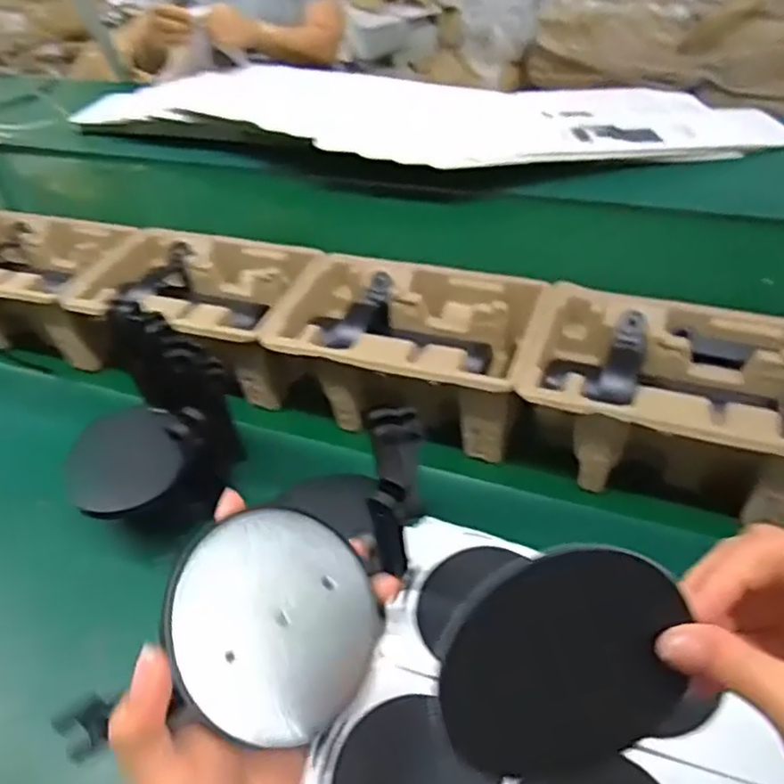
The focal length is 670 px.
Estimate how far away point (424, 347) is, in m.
0.558
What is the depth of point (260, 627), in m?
0.287
